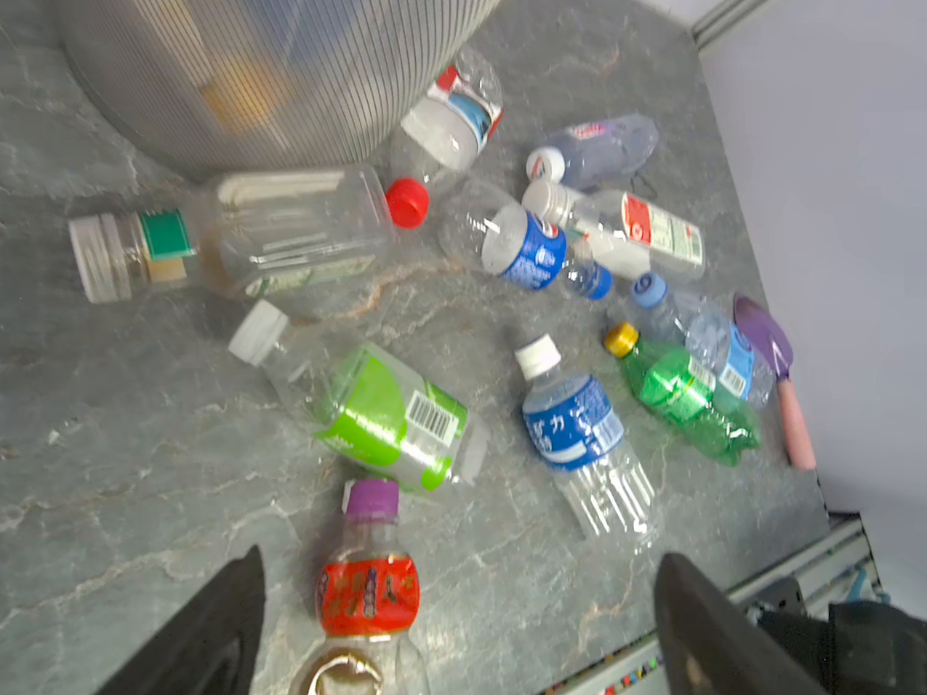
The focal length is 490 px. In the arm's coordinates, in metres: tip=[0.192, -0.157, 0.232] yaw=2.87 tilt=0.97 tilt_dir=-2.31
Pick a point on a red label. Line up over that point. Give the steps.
Red label: at (366, 597)
Spot straight below the gripper: (219, 541)
Error right in the picture ≈ 0.063 m
Error up in the picture ≈ -0.025 m
Picture right, in the arm's axes = (cos(yaw), sin(yaw)) = (cos(2.87), sin(2.87)) = (-0.963, 0.268)
Picture up, in the arm's axes = (-sin(yaw), cos(yaw)) = (-0.268, -0.963)
Move = error right × picture right + error up × picture up = 0.063 × (-0.963, 0.268) + (-0.025) × (-0.268, -0.963) = (-0.054, 0.041) m
New position = tip + move = (0.192, -0.157) + (-0.054, 0.041) = (0.138, -0.116) m
Distance to move = √((-0.054)² + 0.041²) = 0.068 m
Lined up before the move (within 0.02 m)? 0.068 ≥ 0.02, so no
